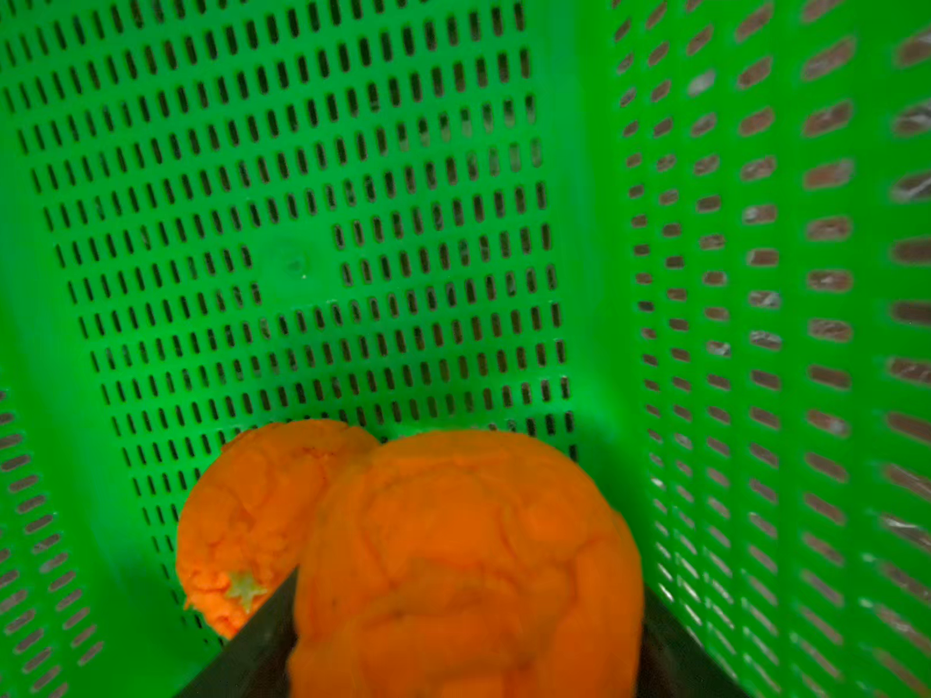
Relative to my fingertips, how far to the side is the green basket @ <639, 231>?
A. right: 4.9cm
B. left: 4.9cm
A. right: 4.9cm
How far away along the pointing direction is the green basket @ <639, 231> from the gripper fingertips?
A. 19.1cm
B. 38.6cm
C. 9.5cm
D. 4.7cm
D. 4.7cm
